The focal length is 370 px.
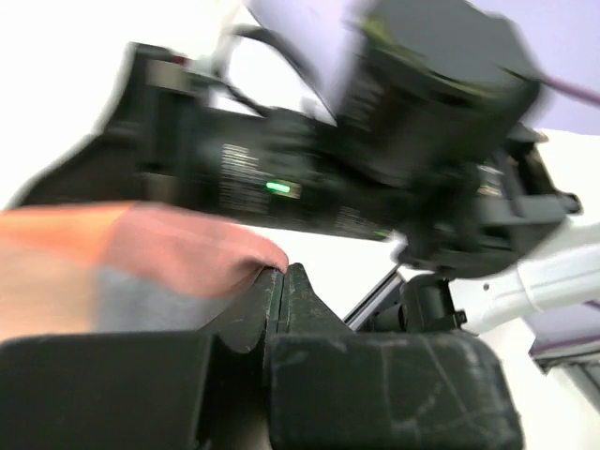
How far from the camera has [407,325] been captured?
428 mm

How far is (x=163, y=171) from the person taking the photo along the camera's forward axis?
15.8 centimetres

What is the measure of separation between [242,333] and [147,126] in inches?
4.24

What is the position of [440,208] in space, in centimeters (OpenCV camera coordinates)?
(6.7, -1.1, 18.0)

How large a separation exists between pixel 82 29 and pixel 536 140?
0.58 m

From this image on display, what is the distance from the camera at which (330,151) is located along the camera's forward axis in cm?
16.2

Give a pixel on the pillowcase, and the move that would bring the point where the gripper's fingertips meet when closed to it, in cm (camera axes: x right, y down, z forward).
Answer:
[142, 263], offset (-5.2, -0.4, -1.8)

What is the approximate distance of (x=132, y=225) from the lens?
0.429 feet

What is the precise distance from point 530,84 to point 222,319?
12.5cm

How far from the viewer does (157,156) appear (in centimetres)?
15.4

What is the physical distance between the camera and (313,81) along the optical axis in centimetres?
76.0

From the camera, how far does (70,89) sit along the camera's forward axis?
1.491 feet

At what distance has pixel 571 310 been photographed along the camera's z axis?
58.8 centimetres

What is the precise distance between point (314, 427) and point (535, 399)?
0.74 metres

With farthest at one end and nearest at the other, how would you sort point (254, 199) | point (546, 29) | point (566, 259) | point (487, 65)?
1. point (546, 29)
2. point (566, 259)
3. point (254, 199)
4. point (487, 65)

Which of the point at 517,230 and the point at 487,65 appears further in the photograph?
the point at 517,230

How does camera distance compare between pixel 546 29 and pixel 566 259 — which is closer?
pixel 566 259

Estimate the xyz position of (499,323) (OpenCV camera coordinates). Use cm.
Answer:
(20.0, 9.5, 37.1)
